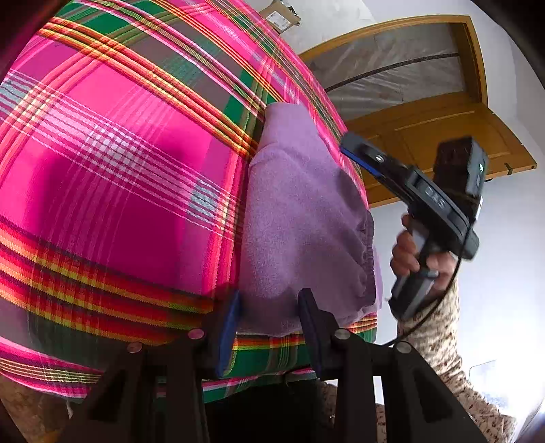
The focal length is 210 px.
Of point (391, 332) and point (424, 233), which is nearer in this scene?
point (424, 233)

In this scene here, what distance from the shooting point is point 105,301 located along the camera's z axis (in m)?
0.072

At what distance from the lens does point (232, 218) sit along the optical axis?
15.1 cm

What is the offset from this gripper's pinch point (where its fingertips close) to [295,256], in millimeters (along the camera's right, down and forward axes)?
(20, -22, 28)

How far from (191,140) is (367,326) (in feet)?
1.471

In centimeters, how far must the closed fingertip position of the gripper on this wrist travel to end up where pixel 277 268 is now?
1.8

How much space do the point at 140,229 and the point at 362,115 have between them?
2.107m

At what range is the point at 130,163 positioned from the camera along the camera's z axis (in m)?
0.093

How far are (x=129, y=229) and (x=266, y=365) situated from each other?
0.456 ft

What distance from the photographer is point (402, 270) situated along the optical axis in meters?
0.208

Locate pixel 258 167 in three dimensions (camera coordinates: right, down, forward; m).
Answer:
(-0.010, -0.058, 0.163)

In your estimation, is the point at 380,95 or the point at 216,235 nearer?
the point at 216,235

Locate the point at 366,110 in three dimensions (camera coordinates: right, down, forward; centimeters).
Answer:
(90.0, -119.9, 152.2)

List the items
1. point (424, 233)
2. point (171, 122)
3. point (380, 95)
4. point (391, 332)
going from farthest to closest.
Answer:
point (380, 95) > point (391, 332) > point (424, 233) > point (171, 122)

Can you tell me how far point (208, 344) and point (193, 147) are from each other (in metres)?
0.126

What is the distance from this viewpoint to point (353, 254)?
22.5 centimetres

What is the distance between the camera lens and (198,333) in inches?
2.99

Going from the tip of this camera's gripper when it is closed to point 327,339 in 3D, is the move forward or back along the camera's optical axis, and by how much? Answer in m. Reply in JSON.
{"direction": "back", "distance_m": 0.054}

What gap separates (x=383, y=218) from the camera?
1279 mm

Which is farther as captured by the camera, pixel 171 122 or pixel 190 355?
pixel 171 122

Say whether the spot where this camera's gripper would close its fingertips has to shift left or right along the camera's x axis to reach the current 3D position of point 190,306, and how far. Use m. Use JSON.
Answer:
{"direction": "left", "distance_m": 0.045}

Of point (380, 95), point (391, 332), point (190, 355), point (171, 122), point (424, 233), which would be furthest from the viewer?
point (380, 95)

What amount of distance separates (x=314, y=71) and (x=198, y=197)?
1.797 metres

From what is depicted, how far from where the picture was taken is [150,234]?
99 millimetres

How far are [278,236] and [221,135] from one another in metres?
0.097

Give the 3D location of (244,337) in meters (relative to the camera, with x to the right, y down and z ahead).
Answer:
(-0.018, 0.069, 0.136)

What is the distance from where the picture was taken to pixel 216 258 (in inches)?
5.22
